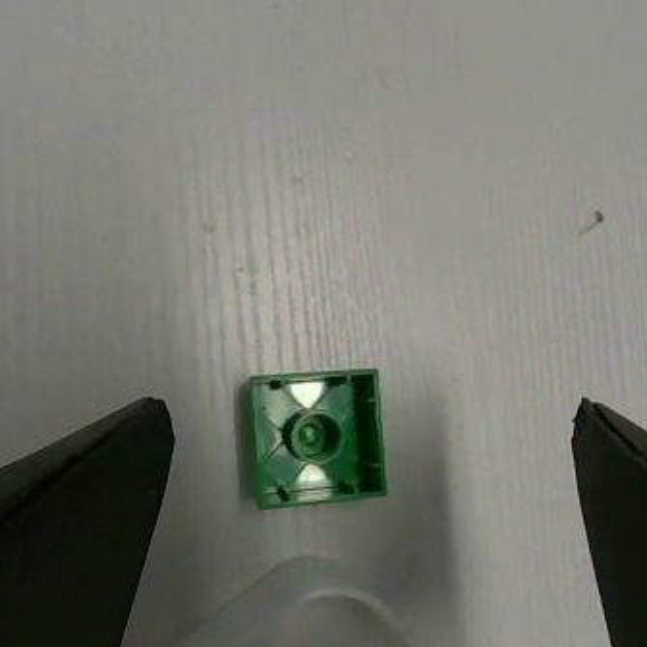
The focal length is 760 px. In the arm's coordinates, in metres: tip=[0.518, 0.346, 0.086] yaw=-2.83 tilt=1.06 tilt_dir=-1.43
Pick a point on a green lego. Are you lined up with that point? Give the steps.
Green lego: pixel (313, 421)
Where the gripper would land if lowered straight down: (324, 426)
Offset right in the image ~ -0.003 m
Offset up in the image ~ 0.001 m
Image right, in the arm's axes = (cos(yaw), sin(yaw)) = (cos(-2.83), sin(-2.83)) = (-0.952, -0.307)
Image up, in the arm's axes = (-sin(yaw), cos(yaw)) = (0.307, -0.952)
Move = offset right * image right + offset up * image up = -0.003 * (-0.952, -0.307) + 0.001 * (0.307, -0.952) = (0.003, 0.000) m
New position = tip + move = (0.518, 0.346) + (0.003, 0.000) = (0.521, 0.346) m
Distance to move = sqrt(0.003**2 + 0.000**2) = 0.003 m
Lined up (within 0.02 m)? 0.003 < 0.02, so yes
